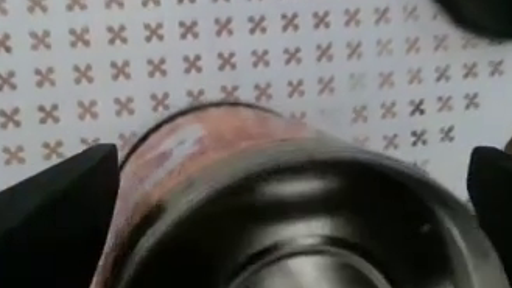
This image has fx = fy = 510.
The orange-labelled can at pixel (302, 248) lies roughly 25 millimetres from the fingertips.
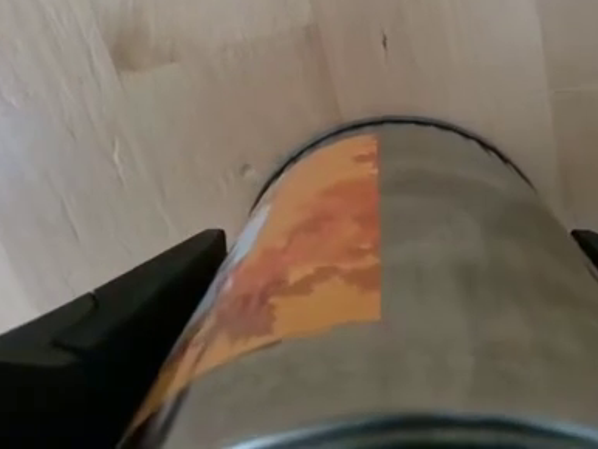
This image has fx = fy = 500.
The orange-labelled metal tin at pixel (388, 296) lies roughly 49 millimetres from the fingertips.
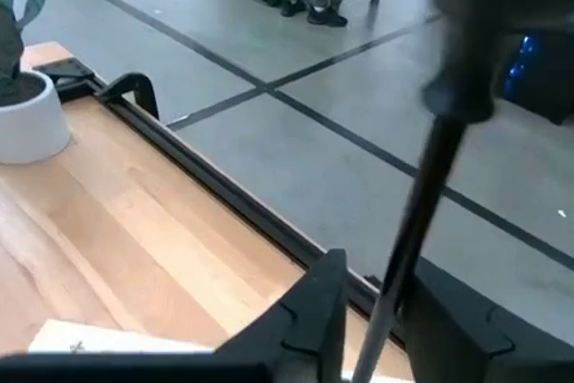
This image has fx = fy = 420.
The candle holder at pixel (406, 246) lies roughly 22 millimetres from the fingertips.
